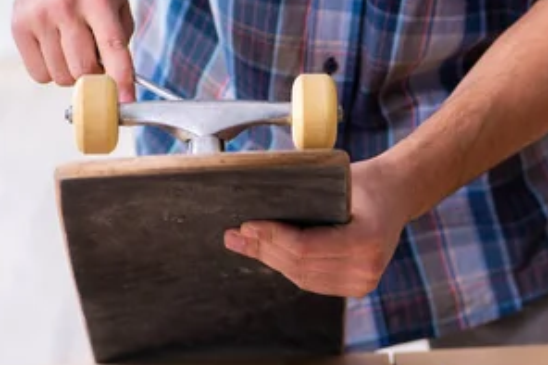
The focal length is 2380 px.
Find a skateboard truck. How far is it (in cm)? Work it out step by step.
Location: (202, 115)
Opposite edges: (65, 115), (339, 115)
Apparent size = 339 - 65 = 274 px
Physical size ~ 20.0 cm
Distance from the camera = focal length * physical size / apparent size = 2380 * 20.0 / 274 = 173.7 cm
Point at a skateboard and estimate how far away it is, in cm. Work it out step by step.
Location: (189, 215)
Opposite edges: (82, 315), (337, 115)
Apparent size = sqrt((337 - 82)**2 + (315 - 115)**2) = 324 px
Physical size ~ 24.5 cm
Distance from the camera = focal length * physical size / apparent size = 2380 * 24.5 / 324 = 180.0 cm
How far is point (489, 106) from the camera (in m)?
2.046
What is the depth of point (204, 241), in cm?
184.7
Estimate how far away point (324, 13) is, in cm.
221.4
